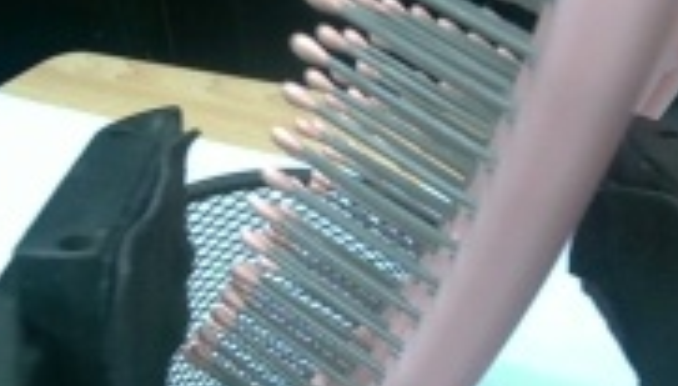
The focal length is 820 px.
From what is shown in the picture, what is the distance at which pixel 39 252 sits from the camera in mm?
73

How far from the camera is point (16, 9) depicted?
132.3cm

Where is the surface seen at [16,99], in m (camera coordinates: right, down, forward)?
(-0.196, -0.057, 0.486)

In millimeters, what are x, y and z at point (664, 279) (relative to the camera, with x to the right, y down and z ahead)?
(34, 9, 86)

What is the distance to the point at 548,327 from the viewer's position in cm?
29.2

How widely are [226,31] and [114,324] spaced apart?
1.431m

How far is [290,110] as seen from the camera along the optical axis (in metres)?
0.474

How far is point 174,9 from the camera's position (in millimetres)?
1409

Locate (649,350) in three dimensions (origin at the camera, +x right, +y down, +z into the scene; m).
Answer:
(0.033, 0.017, 0.090)

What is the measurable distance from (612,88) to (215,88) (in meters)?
0.460

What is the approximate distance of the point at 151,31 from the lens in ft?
4.661

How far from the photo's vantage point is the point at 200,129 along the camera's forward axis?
46.6 cm

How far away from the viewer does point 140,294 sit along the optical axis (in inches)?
3.14

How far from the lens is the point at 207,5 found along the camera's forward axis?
142.3 cm

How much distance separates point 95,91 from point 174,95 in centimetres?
5.7
